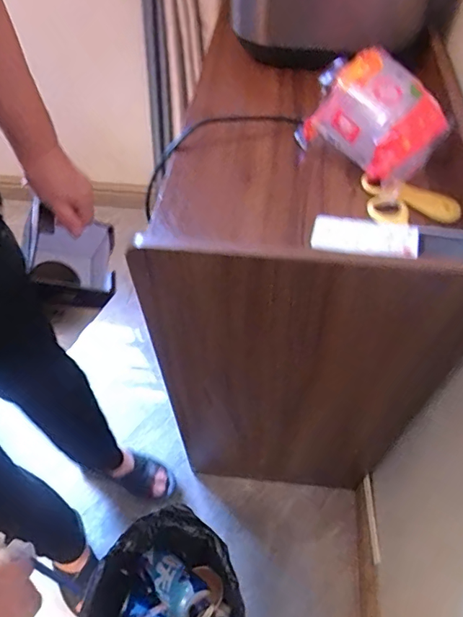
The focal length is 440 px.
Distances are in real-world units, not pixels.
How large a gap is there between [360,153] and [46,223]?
0.41m

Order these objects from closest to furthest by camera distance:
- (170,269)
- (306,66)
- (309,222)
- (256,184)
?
1. (170,269)
2. (309,222)
3. (256,184)
4. (306,66)

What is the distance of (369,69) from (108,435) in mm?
870

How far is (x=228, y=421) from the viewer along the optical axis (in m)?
0.79

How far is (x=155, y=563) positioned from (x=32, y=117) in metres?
0.72

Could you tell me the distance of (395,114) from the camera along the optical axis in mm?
524

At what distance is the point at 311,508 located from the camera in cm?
104.6

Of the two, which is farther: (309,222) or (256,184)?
(256,184)

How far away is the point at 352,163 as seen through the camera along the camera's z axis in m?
0.57

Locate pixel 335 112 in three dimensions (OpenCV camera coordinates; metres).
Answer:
(0.131, -0.246, 0.554)

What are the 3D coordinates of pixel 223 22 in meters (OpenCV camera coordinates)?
(-0.014, -0.492, 0.765)

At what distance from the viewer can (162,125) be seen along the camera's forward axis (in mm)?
1182

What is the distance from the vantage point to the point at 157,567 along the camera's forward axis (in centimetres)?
76.8

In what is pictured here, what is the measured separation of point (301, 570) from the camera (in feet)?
3.33

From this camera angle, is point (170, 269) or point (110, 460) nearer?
point (170, 269)

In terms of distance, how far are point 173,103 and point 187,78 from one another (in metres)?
0.07

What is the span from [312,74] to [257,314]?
1.404ft

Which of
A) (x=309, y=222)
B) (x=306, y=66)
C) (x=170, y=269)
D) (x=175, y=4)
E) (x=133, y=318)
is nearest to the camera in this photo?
(x=170, y=269)

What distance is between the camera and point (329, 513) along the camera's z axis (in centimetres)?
103.2

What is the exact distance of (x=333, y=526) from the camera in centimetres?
102.4

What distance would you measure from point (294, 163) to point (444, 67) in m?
0.28

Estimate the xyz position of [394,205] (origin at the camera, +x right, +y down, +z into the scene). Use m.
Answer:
(0.201, -0.128, 0.544)

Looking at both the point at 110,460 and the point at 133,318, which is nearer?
the point at 110,460
